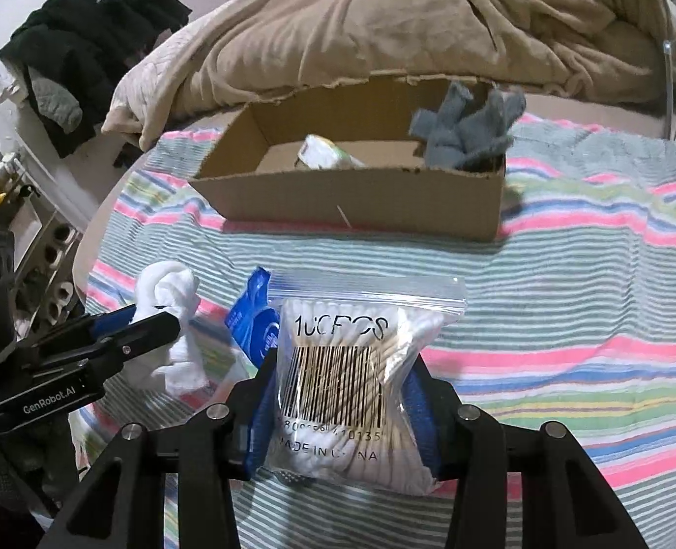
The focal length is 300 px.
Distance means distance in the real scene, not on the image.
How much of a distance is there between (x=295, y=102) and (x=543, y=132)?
25.9cm

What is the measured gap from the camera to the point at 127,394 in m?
0.186

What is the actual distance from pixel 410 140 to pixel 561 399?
248 millimetres

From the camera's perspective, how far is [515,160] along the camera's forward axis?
224mm

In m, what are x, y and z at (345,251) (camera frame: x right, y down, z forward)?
(0.006, -0.017, 0.222)

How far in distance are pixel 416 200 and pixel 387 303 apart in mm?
96

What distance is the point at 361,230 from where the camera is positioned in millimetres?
228

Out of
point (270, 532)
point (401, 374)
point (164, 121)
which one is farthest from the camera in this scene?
point (164, 121)

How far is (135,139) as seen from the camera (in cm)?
63.9

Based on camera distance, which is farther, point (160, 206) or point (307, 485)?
point (160, 206)

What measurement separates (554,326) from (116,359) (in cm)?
25.0

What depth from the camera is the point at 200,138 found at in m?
0.412

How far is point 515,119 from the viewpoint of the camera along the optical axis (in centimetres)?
13.4

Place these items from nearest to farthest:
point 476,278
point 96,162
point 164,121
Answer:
point 476,278, point 164,121, point 96,162

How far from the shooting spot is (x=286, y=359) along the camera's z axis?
0.345 feet

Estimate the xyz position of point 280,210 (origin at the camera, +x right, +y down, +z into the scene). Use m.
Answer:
(-0.048, -0.053, 0.245)

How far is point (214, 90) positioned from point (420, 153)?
0.495 meters

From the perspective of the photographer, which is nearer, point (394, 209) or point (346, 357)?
point (346, 357)

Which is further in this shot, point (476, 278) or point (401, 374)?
point (476, 278)

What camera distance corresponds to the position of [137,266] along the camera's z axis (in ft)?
1.120

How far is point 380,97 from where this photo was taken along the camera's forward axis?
0.239 metres

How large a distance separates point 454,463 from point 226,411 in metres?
0.063

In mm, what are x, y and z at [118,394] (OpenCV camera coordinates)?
(-182, 99, 188)
